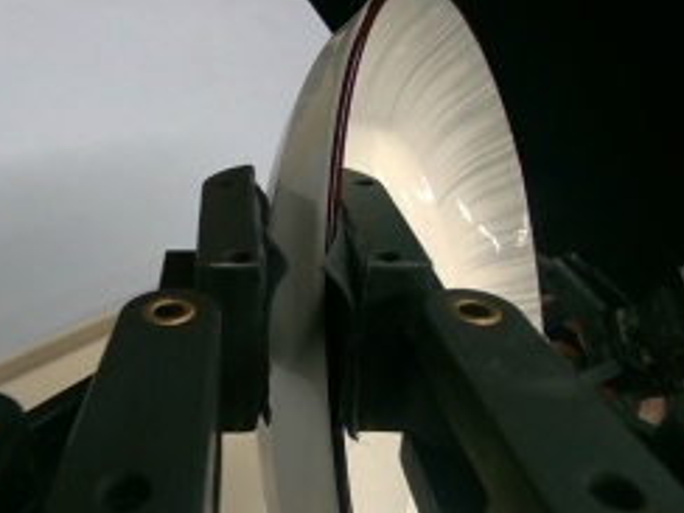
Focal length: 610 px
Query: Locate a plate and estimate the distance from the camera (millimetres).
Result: (438, 161), 223 millimetres
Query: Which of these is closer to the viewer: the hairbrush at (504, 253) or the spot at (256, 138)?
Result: no hairbrush visible
